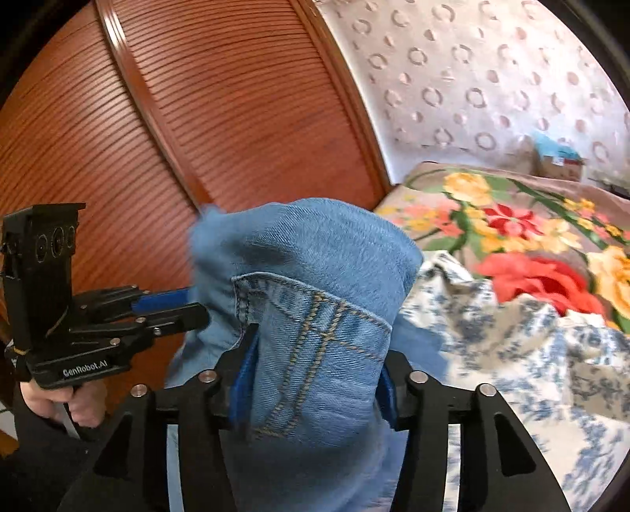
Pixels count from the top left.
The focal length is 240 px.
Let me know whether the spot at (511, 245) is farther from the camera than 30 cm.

Yes

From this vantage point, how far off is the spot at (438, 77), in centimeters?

125.3 cm

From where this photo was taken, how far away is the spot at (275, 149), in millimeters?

773 mm

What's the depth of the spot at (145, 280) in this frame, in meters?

0.552 m

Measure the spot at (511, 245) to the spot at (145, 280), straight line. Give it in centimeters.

104.1 cm

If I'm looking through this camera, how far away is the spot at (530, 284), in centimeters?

48.9 cm

